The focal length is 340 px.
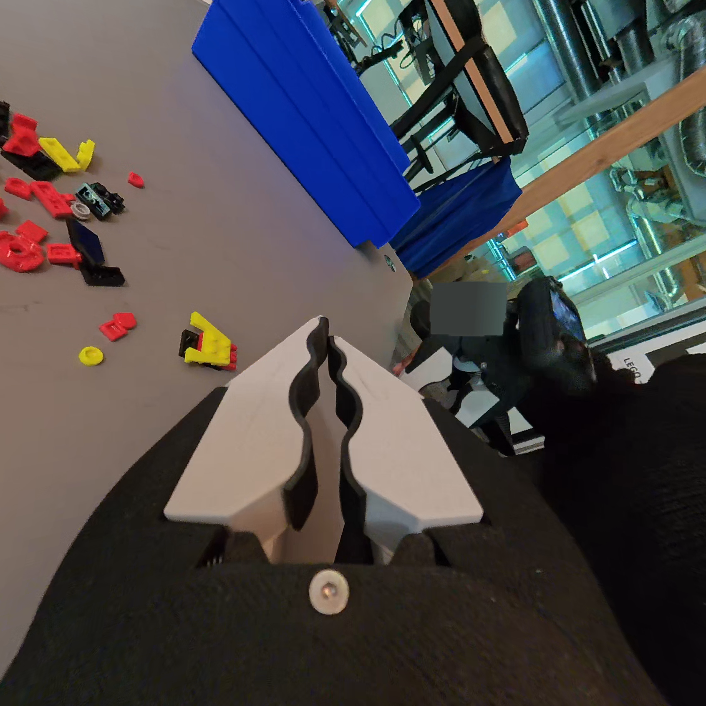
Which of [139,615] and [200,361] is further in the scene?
[200,361]

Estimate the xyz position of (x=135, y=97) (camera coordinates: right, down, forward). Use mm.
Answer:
(-157, -182, 237)

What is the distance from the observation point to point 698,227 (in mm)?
3714

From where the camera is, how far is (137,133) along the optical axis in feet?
0.726

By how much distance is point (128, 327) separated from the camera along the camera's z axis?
15.0 centimetres

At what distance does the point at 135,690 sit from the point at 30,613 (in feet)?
0.300

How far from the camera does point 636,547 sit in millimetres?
202

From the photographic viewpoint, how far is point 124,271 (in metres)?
0.166

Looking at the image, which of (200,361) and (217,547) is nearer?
(217,547)

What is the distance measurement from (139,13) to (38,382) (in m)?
0.364

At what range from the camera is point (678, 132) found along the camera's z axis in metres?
3.151

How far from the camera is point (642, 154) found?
14.258ft

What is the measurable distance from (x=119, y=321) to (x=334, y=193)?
33.6cm

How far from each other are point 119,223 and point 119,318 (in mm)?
64

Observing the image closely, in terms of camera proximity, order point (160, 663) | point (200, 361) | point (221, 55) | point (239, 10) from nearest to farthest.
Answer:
point (160, 663) → point (200, 361) → point (239, 10) → point (221, 55)

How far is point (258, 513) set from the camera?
6.4 cm

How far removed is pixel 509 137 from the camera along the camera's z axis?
1408 mm

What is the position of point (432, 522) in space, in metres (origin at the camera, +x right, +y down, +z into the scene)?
(0.015, 0.032, 0.064)

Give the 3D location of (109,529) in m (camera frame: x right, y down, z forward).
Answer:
(-0.045, 0.033, 0.058)

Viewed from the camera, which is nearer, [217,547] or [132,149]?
[217,547]

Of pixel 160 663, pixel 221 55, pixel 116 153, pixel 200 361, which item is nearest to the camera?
pixel 160 663

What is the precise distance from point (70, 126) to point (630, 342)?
92.9 cm

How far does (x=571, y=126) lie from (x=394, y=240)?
206.11 inches
